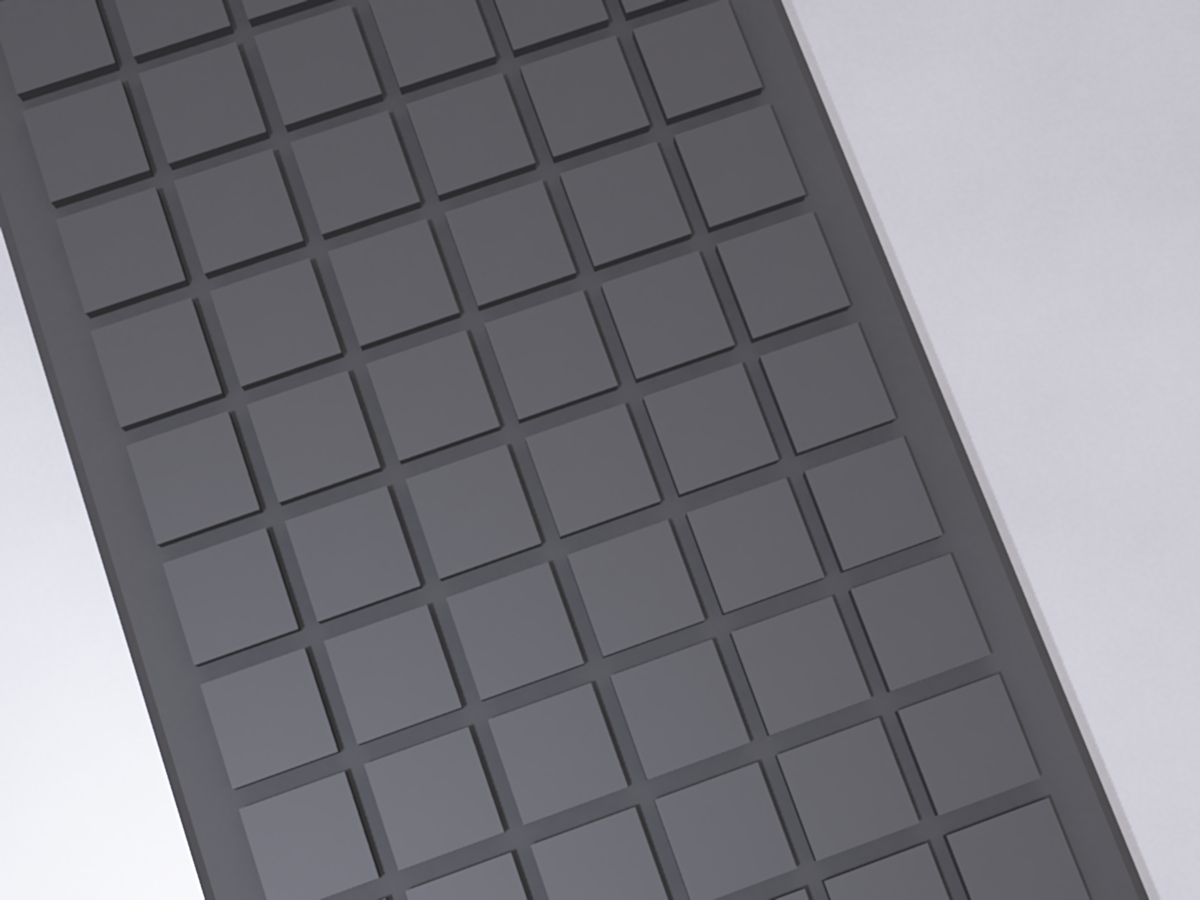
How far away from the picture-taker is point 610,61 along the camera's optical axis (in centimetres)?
28.0

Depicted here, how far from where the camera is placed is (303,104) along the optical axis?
278mm

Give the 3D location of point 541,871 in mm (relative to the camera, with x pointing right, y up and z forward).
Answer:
(-8, -61, 254)

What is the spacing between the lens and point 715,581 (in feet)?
0.863

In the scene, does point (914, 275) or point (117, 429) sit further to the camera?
point (914, 275)

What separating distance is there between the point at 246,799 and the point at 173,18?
0.123m

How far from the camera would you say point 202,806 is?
259mm

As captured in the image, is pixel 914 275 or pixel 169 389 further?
pixel 914 275

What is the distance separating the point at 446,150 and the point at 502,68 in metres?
0.018

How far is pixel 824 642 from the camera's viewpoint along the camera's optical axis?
10.29 inches

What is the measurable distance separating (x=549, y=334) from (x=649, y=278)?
0.058ft

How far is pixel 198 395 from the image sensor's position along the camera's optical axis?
268mm

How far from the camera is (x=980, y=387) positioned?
0.288 meters

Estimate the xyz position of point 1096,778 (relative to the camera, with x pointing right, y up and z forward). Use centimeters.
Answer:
(7.3, -4.9, 26.2)

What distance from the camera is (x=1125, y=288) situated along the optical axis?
291 mm

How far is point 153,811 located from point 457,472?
0.071 m

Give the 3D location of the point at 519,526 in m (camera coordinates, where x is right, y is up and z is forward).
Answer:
(-0.012, -0.011, 0.265)

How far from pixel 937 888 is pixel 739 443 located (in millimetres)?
71

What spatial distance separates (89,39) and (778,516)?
13.2cm

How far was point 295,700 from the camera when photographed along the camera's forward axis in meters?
0.259
